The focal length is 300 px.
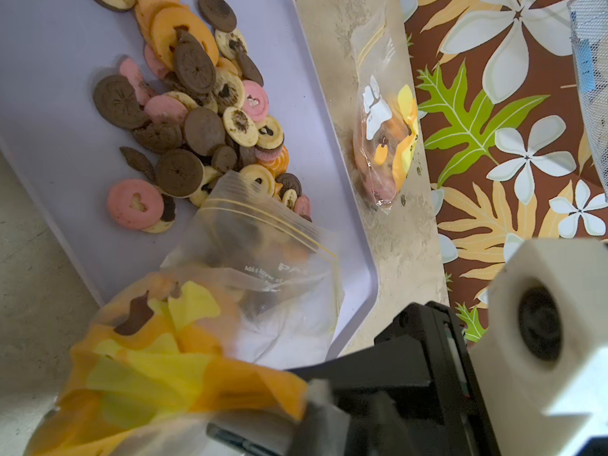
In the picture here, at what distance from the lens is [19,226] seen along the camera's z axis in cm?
18.3

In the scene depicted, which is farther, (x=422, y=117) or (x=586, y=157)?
(x=422, y=117)

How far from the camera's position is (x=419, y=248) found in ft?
1.76

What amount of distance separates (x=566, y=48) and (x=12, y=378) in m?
0.74

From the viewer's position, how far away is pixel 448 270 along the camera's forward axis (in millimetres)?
682

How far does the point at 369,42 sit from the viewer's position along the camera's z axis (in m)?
0.34

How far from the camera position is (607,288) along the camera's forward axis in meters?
0.06

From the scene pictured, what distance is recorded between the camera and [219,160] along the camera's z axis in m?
0.23

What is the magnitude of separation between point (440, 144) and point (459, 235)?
196 mm

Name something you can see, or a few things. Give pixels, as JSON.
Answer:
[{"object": "ziploc bag", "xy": [179, 357]}]

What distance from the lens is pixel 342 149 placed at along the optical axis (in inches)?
15.48

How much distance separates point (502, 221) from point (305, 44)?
19.78 inches

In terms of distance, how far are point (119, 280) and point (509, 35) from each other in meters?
0.67

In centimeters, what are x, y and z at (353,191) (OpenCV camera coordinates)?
(6.8, -4.5, 40.3)

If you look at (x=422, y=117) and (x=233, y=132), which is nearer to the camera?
(x=233, y=132)

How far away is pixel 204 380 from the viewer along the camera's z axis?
100 millimetres

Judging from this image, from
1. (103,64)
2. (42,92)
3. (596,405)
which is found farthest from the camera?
(103,64)

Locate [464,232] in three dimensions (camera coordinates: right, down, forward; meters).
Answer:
(0.362, 0.009, 0.638)
